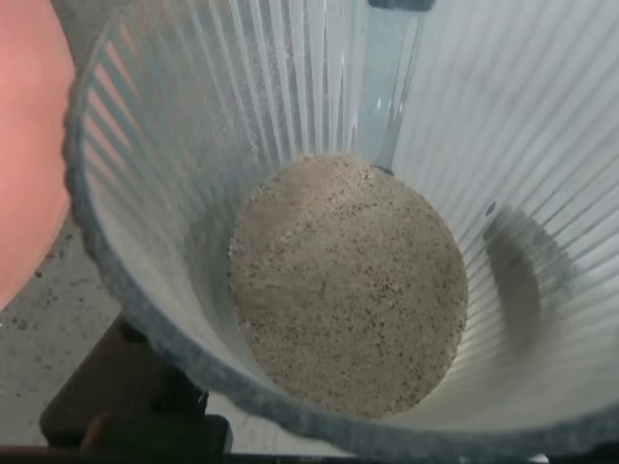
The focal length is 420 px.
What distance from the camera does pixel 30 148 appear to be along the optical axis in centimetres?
12.5

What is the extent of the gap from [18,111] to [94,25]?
9.1 centimetres

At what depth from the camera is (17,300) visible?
18.0cm

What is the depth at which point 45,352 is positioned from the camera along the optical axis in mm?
189

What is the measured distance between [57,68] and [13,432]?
0.156m

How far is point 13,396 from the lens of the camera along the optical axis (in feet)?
0.593

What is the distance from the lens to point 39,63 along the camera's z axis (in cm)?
12.1

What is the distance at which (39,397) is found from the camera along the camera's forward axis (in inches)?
7.41

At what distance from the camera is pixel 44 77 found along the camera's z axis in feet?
0.398

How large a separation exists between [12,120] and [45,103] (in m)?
0.013

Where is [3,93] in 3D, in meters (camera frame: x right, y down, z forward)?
(-0.089, -0.040, 0.125)

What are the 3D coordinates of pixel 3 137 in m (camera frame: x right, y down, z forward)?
(-0.091, -0.028, 0.127)

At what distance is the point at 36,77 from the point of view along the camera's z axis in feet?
0.400

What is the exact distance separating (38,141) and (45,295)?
91 mm

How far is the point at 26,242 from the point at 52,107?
3.9cm

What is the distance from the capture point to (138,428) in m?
0.064

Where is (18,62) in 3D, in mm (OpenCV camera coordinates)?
(-82, -48, 121)
